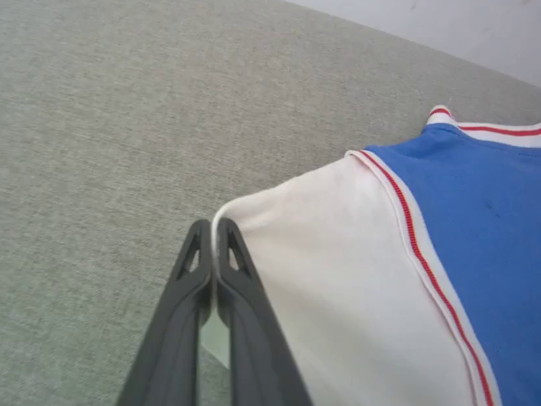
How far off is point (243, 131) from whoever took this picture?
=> It's roughly 7.6in from the lens.
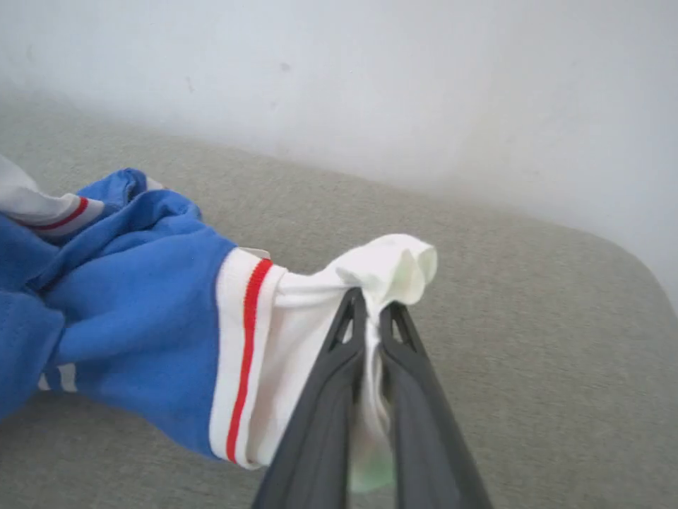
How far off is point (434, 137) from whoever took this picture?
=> It's roughly 15.6in from the lens.
